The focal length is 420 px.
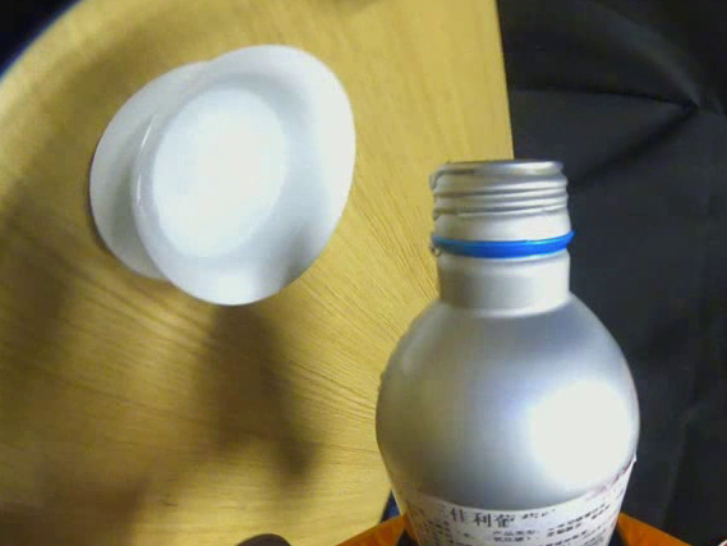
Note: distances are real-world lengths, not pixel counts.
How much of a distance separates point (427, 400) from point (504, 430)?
0.016 m

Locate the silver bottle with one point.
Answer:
[507, 407]

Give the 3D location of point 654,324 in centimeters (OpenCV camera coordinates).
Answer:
(33.3, 5.9, 38.6)

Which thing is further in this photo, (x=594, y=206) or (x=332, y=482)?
(x=594, y=206)

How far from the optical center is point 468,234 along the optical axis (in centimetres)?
7.2

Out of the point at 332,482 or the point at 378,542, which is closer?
the point at 378,542

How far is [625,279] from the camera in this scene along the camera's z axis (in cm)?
43.0

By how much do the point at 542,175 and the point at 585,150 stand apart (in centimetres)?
53.4

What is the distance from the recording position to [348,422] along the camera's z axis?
0.277 metres

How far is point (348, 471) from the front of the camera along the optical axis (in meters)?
0.272

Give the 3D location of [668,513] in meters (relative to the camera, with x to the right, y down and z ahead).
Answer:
(0.280, 0.266, 0.252)

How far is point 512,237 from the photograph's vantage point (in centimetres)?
6.9

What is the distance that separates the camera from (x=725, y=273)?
0.372m

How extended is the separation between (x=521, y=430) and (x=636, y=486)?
389mm

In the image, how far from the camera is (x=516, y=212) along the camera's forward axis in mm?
68

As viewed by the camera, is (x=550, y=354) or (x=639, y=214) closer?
(x=550, y=354)

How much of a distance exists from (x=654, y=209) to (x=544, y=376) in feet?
1.740

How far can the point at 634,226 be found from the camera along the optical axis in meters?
0.455
